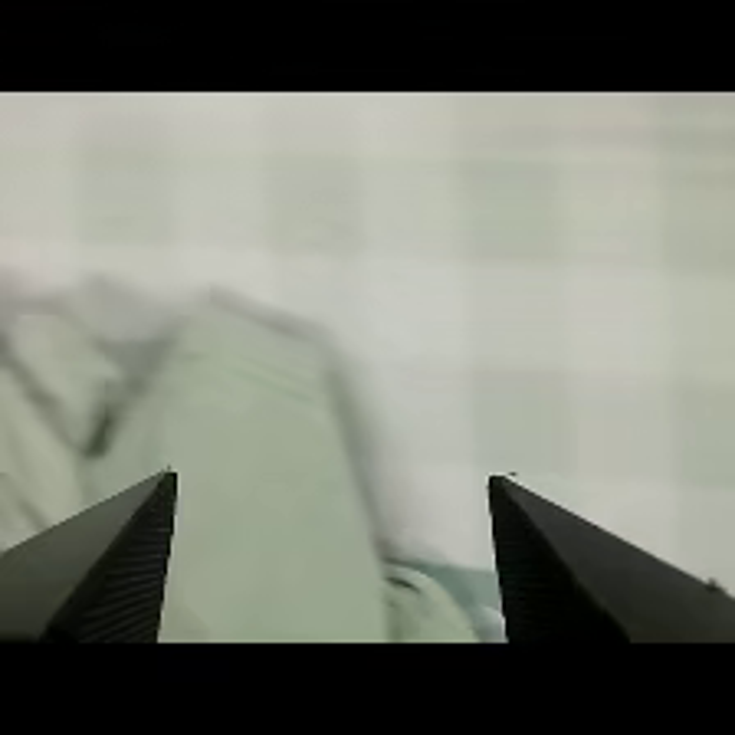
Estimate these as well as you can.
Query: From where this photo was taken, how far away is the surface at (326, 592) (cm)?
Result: It's about 31.6 cm away.
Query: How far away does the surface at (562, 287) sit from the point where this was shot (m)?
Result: The depth is 0.308 m.
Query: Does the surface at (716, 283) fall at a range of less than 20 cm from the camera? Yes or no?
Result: No.
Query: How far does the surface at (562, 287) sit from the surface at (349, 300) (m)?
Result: Roughly 0.084 m in a straight line.
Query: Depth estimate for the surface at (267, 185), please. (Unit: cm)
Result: 31.9 cm or so.
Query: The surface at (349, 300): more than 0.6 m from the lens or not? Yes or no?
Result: No.
